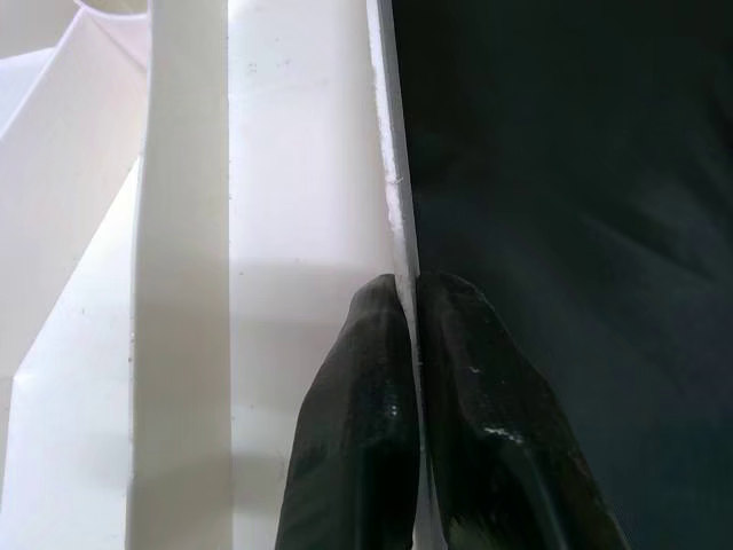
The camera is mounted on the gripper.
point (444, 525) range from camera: 7 cm
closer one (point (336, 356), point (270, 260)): Point (336, 356)
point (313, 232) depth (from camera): 16 cm
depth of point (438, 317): 8 cm
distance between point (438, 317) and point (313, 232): 10 cm
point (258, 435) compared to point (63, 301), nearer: Point (258, 435)
